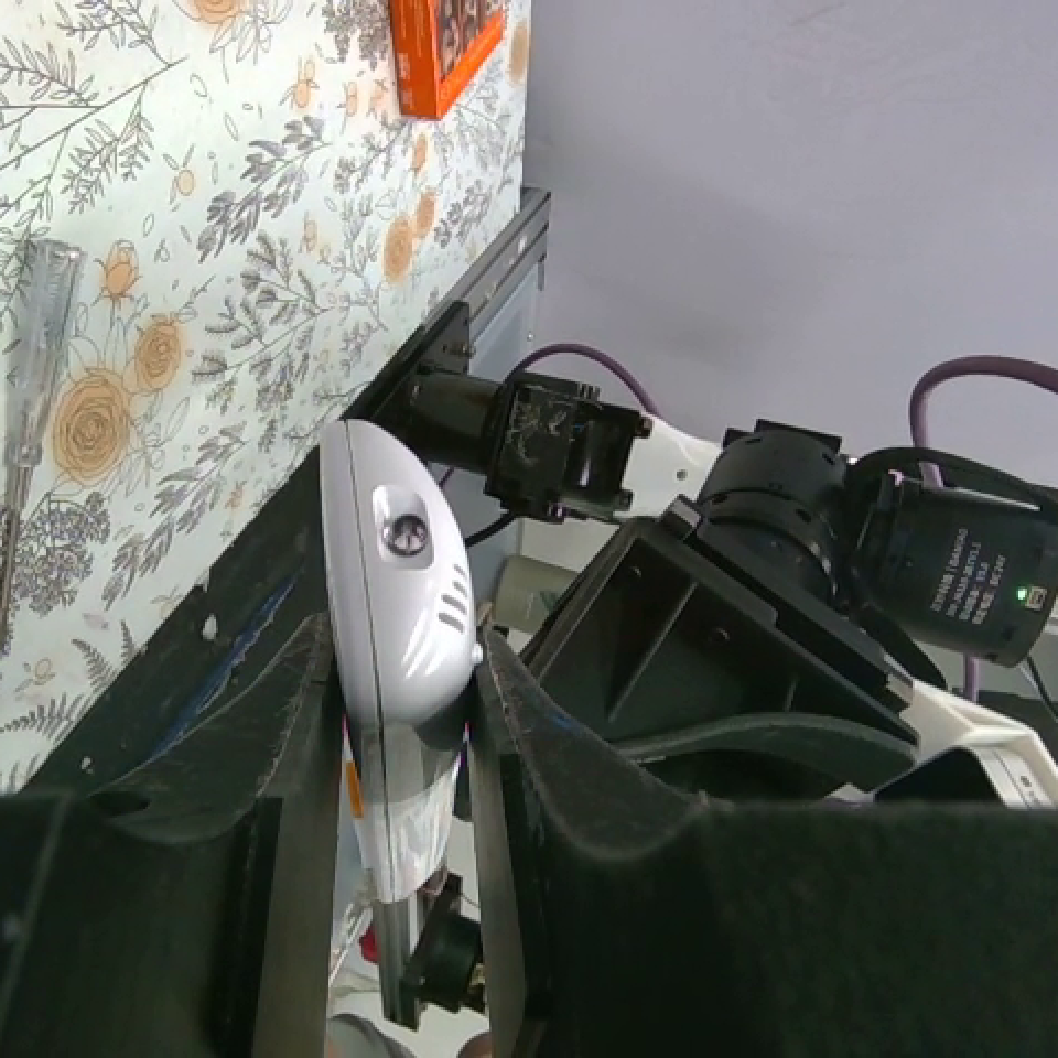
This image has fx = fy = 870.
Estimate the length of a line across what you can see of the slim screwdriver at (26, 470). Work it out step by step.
True size ~ 13.5 cm
Opposite edges: (5, 645), (55, 241)
Size in pixels = sqrt((55 - 5)**2 + (645 - 241)**2) = 407 px
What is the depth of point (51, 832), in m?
0.037
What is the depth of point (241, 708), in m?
0.101
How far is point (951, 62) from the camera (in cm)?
57.5
